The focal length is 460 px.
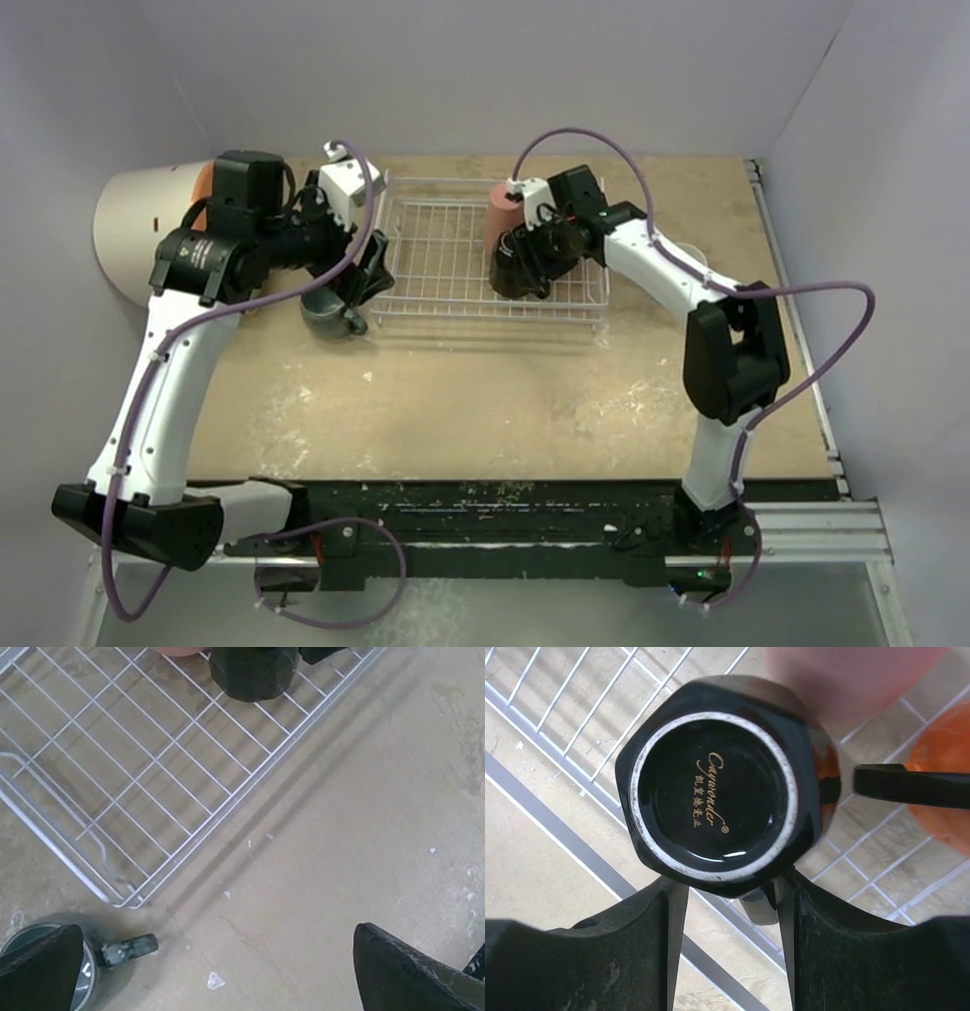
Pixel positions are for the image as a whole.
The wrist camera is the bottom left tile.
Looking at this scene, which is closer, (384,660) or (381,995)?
(381,995)

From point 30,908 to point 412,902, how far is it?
379 mm

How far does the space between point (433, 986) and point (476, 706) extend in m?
0.480

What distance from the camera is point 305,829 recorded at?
463 mm

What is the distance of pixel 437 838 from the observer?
464 millimetres

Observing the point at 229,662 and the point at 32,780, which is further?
the point at 32,780

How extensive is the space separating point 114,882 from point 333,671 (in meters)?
0.316

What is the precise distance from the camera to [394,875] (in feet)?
1.497

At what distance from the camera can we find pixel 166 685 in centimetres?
48.8

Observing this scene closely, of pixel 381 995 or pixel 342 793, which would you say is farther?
pixel 342 793

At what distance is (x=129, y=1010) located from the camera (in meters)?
0.428

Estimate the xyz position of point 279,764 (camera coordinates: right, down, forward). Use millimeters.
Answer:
(39, -66, 475)

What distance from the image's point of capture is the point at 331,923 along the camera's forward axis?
44.7cm

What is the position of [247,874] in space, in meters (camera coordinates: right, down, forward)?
(0.005, 0.045, 0.454)

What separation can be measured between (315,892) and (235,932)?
8.8 centimetres

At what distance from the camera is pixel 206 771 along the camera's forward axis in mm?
470

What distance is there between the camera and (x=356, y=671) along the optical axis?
0.490 meters
